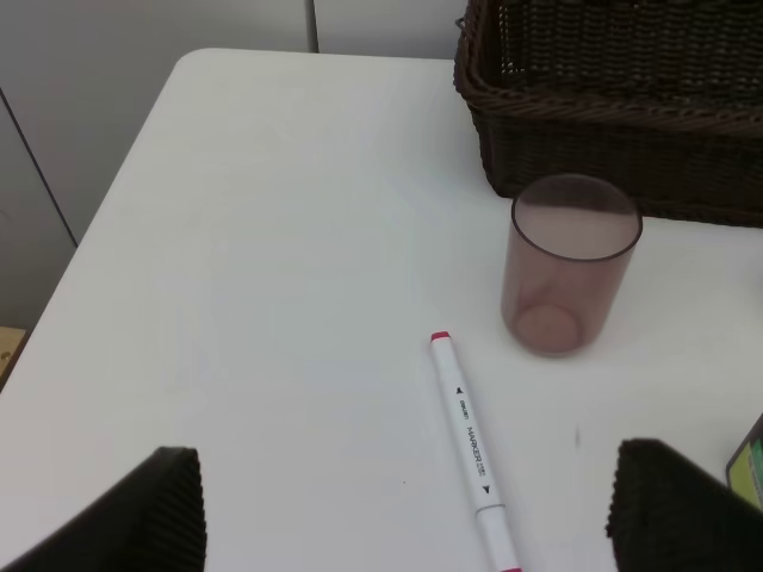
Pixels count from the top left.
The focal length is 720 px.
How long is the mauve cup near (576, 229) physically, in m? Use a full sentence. The real-world length of the mauve cup near (576, 229) comes to approximately 0.100 metres.
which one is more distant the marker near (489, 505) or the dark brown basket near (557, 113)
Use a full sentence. Out of the marker near (489, 505) and the dark brown basket near (557, 113), the one further from the camera is the dark brown basket.
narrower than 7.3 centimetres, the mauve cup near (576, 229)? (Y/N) Y
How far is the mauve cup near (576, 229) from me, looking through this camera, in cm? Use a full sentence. The mauve cup near (576, 229) appears at a camera distance of 37.1 centimetres.
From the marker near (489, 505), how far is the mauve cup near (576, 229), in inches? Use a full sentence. The segment joining the marker near (489, 505) and the mauve cup near (576, 229) has a length of 5.7 inches.
